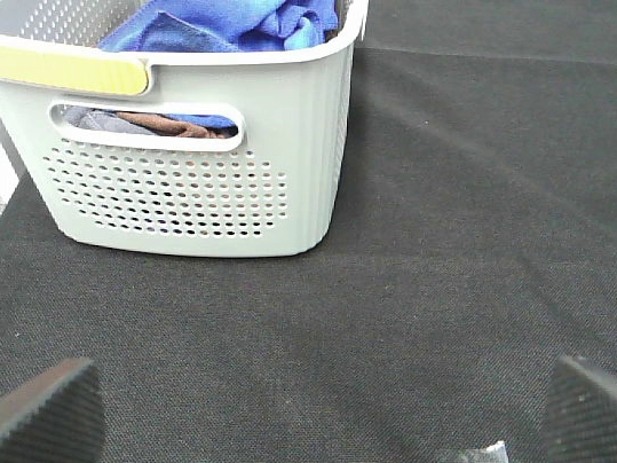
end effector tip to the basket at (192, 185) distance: 29.8 cm
